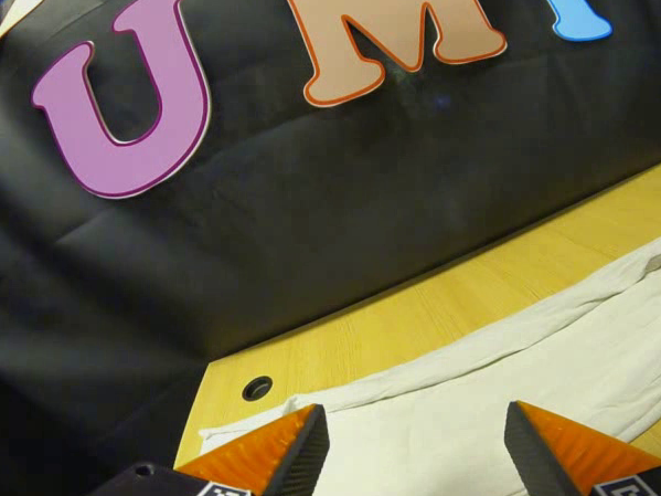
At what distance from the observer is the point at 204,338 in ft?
1.818

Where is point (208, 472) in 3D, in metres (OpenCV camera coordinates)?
(-0.045, 0.079, 0.088)

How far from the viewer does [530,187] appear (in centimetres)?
51.0

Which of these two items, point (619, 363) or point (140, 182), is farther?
point (140, 182)

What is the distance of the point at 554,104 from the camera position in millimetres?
457

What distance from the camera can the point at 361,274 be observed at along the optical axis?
1.776 ft

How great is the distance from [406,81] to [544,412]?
470mm

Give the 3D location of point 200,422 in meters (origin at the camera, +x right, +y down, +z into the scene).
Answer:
(-0.210, 0.282, 0.442)

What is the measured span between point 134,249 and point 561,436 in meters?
0.542

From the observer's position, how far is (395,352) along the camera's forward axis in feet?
1.345

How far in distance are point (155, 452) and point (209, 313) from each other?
404 millimetres

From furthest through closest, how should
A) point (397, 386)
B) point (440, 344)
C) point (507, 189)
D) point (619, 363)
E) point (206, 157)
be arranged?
1. point (507, 189)
2. point (206, 157)
3. point (440, 344)
4. point (397, 386)
5. point (619, 363)

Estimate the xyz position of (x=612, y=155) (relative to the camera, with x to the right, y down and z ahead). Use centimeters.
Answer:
(52.5, -21.6, 49.6)

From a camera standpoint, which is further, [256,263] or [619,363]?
[256,263]

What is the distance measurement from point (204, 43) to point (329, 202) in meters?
0.313

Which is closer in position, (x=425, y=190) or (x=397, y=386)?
(x=397, y=386)

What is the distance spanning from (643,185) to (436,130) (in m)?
0.457

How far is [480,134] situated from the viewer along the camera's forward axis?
0.470 m

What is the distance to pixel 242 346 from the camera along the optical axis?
0.572 meters

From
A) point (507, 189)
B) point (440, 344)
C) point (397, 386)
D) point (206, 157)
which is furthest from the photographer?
point (507, 189)

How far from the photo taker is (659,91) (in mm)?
443

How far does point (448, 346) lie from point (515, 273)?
17.4 cm

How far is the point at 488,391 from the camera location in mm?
276
